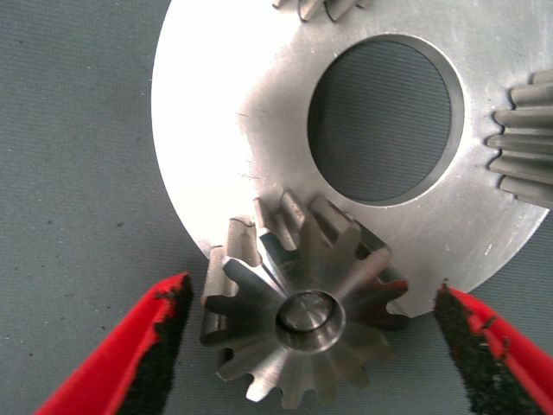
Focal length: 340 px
I'd like to know the distance between the spot located at <302, 316> and the round metal plate located at <225, 130>.
Answer:
54 mm
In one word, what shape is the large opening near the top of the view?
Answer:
Circular
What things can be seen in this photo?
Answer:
Metal gears, a metal plate, gripper fingers
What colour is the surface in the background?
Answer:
The surface is dark grey.
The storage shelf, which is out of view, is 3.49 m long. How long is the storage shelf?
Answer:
3.49 m
